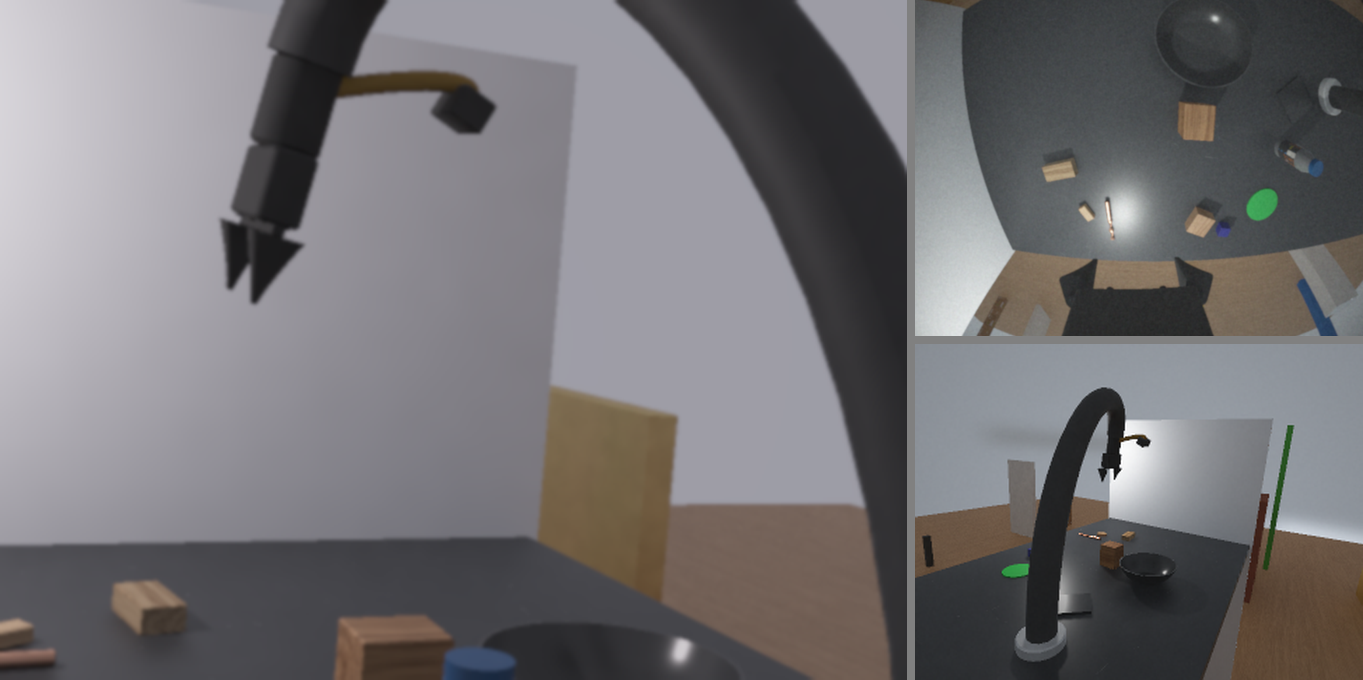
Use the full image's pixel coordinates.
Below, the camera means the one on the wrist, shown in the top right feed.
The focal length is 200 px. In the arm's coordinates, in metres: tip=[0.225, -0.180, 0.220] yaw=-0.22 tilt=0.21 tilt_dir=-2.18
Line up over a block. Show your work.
Block: at (1196, 121)
Where the gripper would land: (1144, 160)
Gap right in the image ~ 0.085 m
Gap up in the image ~ 0.093 m
Image right, in the arm's axes = (cos(yaw), sin(yaw)) = (cos(-0.22), sin(-0.22)) = (0.976, -0.218)
Image up, in the arm's axes = (-sin(yaw), cos(yaw)) = (0.218, 0.976)
Move = gap right * image right + gap up * image up = 0.085 * (0.976, -0.218) + 0.093 * (0.218, 0.976) = (0.103, 0.072) m
New position = tip + move = (0.225, -0.180) + (0.103, 0.072) = (0.328, -0.108) m
Length of the move = sqrt(0.103**2 + 0.072**2) = 0.126 m
Lined up before the move (within 0.02 m)? 0.126 >= 0.02, so no
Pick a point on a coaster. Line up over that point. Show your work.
Coaster: at (1261, 203)
Where the gripper would land: (1144, 160)
Gap right in the image ~ 0.290 m
Gap up in the image ~ -0.097 m
Image right, in the arm's axes = (cos(yaw), sin(yaw)) = (cos(-0.22), sin(-0.22)) = (0.976, -0.218)
Image up, in the arm's axes = (-sin(yaw), cos(yaw)) = (0.218, 0.976)
Move = gap right * image right + gap up * image up = 0.290 * (0.976, -0.218) + (-0.097) * (0.218, 0.976) = (0.262, -0.158) m
New position = tip + move = (0.225, -0.180) + (0.262, -0.158) = (0.487, -0.338) m
Length of the move = sqrt(0.262**2 + (-0.158)**2) = 0.306 m
Lined up before the move (within 0.02 m)? 0.306 >= 0.02, so no
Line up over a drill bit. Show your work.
Drill bit: at (1109, 218)
Where the gripper would land: (1144, 160)
Gap right in the image ~ -0.080 m
Gap up in the image ~ -0.137 m
Image right, in the arm's axes = (cos(yaw), sin(yaw)) = (cos(-0.22), sin(-0.22)) = (0.976, -0.218)
Image up, in the arm's axes = (-sin(yaw), cos(yaw)) = (0.218, 0.976)
Move = gap right * image right + gap up * image up = -0.080 * (0.976, -0.218) + (-0.137) * (0.218, 0.976) = (-0.108, -0.116) m
New position = tip + move = (0.225, -0.180) + (-0.108, -0.116) = (0.117, -0.296) m
Length of the move = sqrt((-0.108)**2 + (-0.116)**2) = 0.158 m
Lined up before the move (within 0.02 m)? 0.158 >= 0.02, so no
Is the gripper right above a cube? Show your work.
Cube: at (1222, 229)
Where the gripper would land: (1144, 160)
Gap right in the image ~ 0.188 m
Gap up in the image ~ -0.153 m
Image right, in the arm's axes = (cos(yaw), sin(yaw)) = (cos(-0.22), sin(-0.22)) = (0.976, -0.218)
Image up, in the arm's axes = (-sin(yaw), cos(yaw)) = (0.218, 0.976)
Move = gap right * image right + gap up * image up = 0.188 * (0.976, -0.218) + (-0.153) * (0.218, 0.976) = (0.150, -0.190) m
New position = tip + move = (0.225, -0.180) + (0.150, -0.190) = (0.375, -0.370) m
Length of the move = sqrt(0.150**2 + (-0.190)**2) = 0.242 m
Lined up (within 0.02 m)? 0.242 >= 0.02, so no
